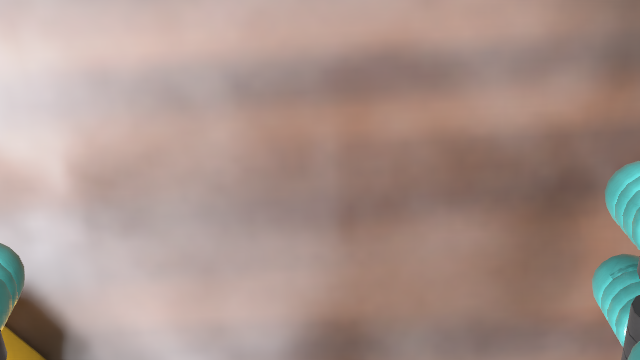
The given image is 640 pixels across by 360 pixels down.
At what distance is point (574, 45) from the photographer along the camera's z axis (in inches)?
5.56

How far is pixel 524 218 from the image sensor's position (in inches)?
6.24

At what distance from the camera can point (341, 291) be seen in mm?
166

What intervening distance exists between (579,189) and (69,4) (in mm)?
144

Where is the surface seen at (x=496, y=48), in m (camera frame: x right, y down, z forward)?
(0.045, -0.034, 0.141)

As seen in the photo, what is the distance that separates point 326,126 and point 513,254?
68 millimetres

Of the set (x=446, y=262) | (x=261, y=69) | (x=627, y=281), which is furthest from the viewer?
(x=446, y=262)

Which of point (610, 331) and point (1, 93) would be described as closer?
point (1, 93)

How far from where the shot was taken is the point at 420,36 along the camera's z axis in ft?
0.459

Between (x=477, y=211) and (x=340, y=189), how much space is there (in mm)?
40

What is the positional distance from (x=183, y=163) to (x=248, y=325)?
55 mm

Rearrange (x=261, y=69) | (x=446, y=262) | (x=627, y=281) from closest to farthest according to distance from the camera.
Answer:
(x=627, y=281)
(x=261, y=69)
(x=446, y=262)

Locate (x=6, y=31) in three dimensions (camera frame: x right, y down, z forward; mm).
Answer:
(-78, -37, 138)

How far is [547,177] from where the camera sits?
0.154m

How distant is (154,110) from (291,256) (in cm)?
5.6

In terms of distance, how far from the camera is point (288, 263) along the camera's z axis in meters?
0.163

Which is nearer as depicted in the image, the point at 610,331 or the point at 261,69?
the point at 261,69

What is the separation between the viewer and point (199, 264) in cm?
16.2

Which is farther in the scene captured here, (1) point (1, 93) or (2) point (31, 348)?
(2) point (31, 348)

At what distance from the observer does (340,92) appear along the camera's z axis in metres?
0.145

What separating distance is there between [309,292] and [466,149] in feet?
0.204

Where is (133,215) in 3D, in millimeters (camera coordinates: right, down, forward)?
(-53, 10, 156)

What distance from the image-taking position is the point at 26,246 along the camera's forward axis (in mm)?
159
